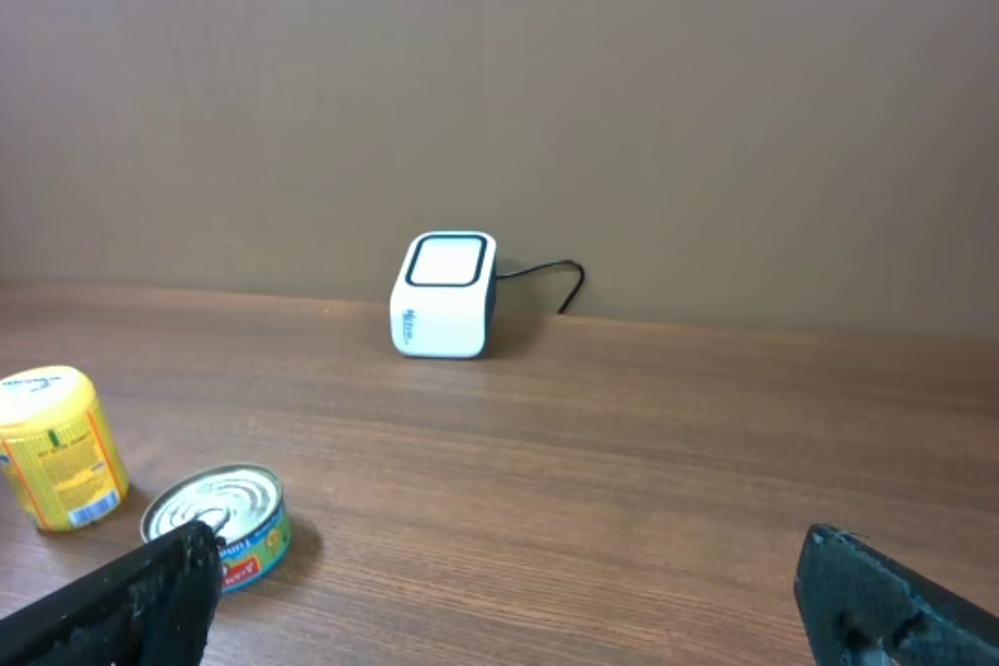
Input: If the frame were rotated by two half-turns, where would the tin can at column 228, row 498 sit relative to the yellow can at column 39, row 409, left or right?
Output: right
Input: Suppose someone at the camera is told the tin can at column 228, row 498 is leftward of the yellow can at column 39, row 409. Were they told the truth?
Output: no
